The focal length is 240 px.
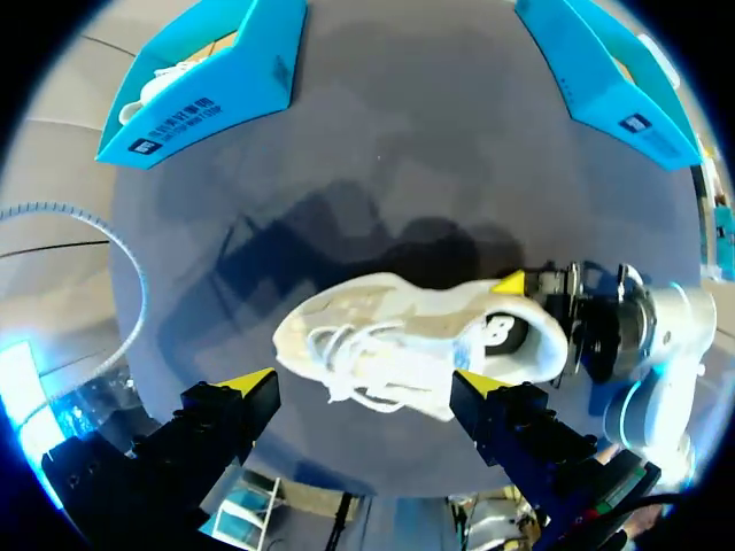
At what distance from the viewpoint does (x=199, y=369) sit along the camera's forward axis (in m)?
0.339

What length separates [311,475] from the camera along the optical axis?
33.4cm

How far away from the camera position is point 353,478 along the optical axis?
320 mm

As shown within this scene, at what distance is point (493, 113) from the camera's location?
21.9 centimetres

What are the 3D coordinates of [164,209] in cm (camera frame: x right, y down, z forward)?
(-35.8, -12.8, 30.9)

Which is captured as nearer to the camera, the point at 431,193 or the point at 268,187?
the point at 431,193

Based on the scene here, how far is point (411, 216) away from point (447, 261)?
0.063 meters

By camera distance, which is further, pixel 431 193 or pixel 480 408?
pixel 431 193

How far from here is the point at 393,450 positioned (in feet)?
0.983

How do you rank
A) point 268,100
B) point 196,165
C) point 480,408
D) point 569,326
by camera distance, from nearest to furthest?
point 480,408
point 569,326
point 268,100
point 196,165

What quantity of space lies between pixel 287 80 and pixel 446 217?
27.7 cm

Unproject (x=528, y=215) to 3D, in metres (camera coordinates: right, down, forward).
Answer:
(0.193, -0.078, 0.233)

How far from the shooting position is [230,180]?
11.09 inches

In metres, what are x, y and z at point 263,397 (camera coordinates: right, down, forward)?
(-0.042, 0.048, 0.085)

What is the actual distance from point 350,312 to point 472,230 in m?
0.160

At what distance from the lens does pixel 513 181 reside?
0.755 ft

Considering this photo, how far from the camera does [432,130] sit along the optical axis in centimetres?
23.6

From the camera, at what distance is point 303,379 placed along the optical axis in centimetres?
30.3

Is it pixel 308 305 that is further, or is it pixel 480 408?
pixel 308 305

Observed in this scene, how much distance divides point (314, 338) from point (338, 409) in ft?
0.514

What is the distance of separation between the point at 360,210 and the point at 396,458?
0.360 meters

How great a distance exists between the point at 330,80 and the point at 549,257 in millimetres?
364

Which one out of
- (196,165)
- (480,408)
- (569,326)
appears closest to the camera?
(480,408)
